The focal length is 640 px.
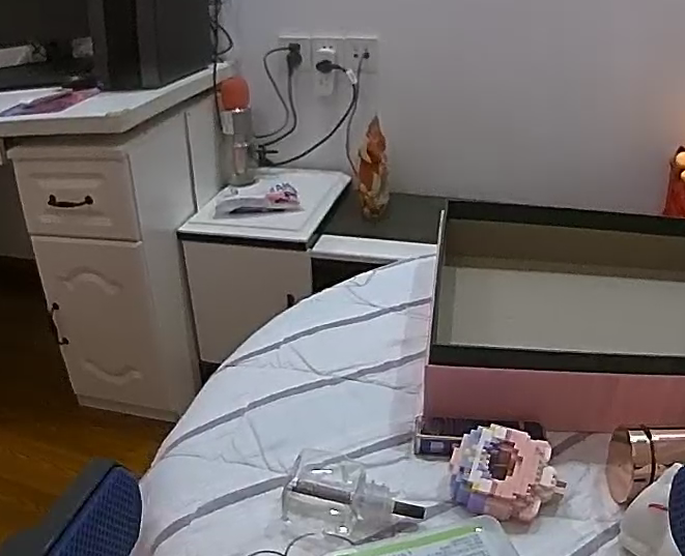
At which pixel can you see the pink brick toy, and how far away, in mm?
(504,465), 329 mm

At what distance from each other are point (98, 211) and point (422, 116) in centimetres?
78.9

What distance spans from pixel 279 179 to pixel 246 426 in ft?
3.96

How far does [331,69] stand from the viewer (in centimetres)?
150.3

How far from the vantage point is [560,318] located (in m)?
0.49

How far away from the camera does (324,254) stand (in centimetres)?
131.9

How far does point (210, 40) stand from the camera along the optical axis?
4.811 ft

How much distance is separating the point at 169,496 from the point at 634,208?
1.45m

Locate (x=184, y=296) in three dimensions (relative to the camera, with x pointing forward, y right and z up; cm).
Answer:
(142.2, -35.8, -4.2)

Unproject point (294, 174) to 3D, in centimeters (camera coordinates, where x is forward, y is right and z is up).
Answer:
(158.3, -12.1, 25.8)

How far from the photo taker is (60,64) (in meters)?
1.50

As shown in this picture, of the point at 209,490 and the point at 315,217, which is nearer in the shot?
the point at 209,490

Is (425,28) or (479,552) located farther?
(425,28)

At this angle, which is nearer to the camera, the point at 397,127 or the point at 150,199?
the point at 150,199

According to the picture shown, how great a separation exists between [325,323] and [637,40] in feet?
4.00

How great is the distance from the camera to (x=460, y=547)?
26.9 cm

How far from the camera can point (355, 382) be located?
0.43m

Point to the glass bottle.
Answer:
(336, 495)

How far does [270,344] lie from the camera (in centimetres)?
47.5
